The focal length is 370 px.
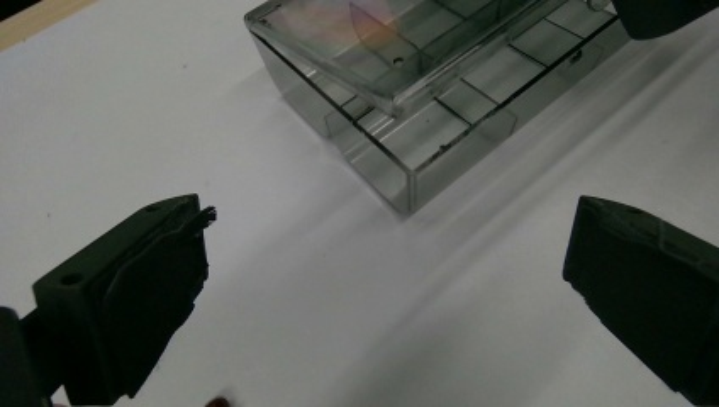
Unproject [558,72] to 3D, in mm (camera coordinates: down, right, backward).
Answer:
(-56, 84, -155)

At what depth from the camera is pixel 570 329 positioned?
0.467ft

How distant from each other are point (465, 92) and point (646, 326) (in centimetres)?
15.6

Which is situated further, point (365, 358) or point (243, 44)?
point (243, 44)

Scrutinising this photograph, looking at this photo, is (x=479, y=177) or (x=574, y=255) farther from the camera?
(x=479, y=177)

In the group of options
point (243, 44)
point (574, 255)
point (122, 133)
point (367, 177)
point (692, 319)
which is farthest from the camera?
point (243, 44)

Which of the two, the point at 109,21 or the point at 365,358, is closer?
the point at 365,358

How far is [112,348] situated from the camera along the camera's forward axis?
6.1 cm

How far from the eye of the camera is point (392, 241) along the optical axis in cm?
16.9

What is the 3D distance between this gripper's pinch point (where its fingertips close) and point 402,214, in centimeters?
6.4

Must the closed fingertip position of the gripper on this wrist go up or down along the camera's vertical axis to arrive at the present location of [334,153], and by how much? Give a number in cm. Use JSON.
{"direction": "up", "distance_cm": 2.9}

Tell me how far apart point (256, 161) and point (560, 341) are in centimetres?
16.5

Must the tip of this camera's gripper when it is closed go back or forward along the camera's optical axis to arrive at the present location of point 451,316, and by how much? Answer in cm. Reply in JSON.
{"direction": "forward", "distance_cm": 3.9}

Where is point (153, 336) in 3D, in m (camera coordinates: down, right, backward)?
(0.026, -0.040, -0.071)

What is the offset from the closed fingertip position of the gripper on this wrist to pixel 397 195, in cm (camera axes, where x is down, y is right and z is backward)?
(-0.6, 0.8, -6.5)

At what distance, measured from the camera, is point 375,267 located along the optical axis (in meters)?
0.17

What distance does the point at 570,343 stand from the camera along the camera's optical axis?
14.0 centimetres

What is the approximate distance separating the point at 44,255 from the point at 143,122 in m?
0.09

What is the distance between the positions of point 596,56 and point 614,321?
0.14m

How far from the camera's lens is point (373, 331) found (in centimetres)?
15.2

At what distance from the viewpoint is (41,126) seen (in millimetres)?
239

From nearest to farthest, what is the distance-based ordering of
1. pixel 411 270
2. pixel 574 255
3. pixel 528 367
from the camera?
1. pixel 574 255
2. pixel 528 367
3. pixel 411 270

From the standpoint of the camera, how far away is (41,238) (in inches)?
7.74

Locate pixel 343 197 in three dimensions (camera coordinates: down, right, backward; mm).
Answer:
(-3, -8, -183)

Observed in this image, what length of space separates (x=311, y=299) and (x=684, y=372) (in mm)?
125

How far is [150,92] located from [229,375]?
189mm

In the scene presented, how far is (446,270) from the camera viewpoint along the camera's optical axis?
0.524 ft
